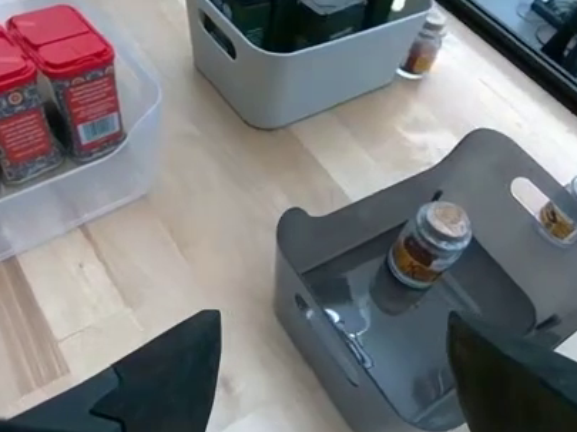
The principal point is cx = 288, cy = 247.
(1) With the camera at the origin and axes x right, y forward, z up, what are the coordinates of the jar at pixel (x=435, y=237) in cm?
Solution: [9.2, 29.6, 0.7]
